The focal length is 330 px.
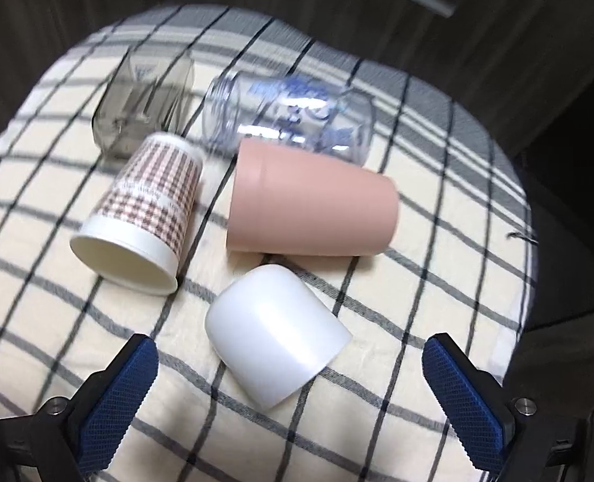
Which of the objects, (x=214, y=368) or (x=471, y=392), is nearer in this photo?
(x=471, y=392)

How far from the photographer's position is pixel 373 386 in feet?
0.692

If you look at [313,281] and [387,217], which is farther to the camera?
[313,281]

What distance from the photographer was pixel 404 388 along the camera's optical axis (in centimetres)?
21.3

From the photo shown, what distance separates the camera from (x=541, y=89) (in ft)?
2.112

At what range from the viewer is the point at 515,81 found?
2.232 feet

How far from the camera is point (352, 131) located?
0.214 metres

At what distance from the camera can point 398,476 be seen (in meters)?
0.186

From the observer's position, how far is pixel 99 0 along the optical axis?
671 millimetres

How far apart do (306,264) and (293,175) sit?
0.256 feet

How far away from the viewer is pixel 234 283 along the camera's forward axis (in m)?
0.169

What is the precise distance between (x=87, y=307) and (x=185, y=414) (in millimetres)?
103

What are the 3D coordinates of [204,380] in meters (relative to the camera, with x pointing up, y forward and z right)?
(-0.092, 0.194, -0.060)

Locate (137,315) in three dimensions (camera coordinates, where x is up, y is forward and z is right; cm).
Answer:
(-5.1, 20.1, -11.0)

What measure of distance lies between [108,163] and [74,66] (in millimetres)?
176

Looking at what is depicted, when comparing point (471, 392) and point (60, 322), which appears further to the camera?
point (60, 322)

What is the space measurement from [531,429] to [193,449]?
19.6cm

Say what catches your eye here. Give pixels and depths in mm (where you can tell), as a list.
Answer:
- white cup (276, 336): 152 mm
- houndstooth paper cup (146, 219): 166 mm
- smoky square glass (141, 103)
- pink cup (311, 209): 187 mm
- clear printed glass (290, 113)
- checked cloth (337, 463): 186 mm
